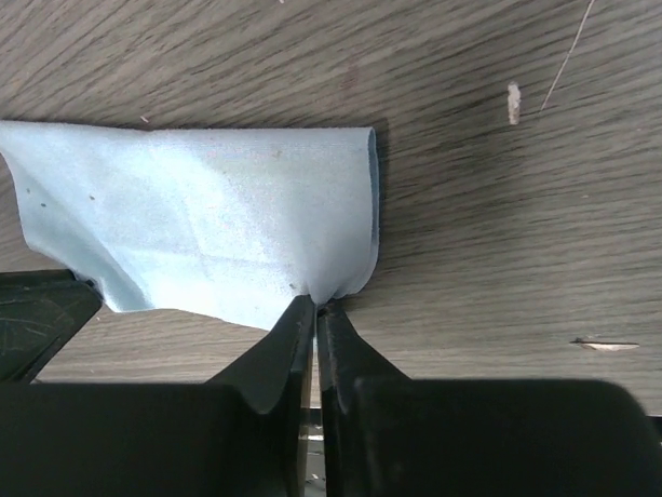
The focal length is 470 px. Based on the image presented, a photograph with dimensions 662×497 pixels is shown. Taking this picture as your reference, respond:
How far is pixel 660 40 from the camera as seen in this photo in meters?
0.081

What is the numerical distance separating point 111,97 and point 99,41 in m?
0.015

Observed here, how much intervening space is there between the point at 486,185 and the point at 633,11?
41 mm

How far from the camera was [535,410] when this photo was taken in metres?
0.033

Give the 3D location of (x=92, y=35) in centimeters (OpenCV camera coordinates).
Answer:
(-6.4, -5.7, 12.3)

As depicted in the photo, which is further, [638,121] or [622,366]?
[622,366]

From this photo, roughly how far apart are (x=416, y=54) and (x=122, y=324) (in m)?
0.172

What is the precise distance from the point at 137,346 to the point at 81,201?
81mm

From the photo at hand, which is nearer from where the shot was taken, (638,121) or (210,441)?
(210,441)

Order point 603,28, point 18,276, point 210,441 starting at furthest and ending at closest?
point 18,276
point 603,28
point 210,441

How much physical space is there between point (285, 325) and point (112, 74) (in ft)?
0.277

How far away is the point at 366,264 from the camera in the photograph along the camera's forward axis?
0.131 meters

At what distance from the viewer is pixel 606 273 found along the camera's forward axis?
109 mm

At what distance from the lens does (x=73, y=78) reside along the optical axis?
0.134 meters

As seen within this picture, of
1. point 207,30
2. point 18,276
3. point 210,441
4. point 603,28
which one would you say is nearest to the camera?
point 210,441

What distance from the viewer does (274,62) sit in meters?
0.109

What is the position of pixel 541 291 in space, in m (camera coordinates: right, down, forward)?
(0.053, 0.011, 0.118)

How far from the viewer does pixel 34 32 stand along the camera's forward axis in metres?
0.130

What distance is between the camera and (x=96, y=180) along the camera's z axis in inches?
5.87

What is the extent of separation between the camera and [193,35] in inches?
4.42

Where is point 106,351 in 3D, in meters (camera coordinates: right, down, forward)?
(-0.110, 0.051, 0.226)

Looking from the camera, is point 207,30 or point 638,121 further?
point 207,30

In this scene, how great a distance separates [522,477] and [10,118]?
0.182 metres
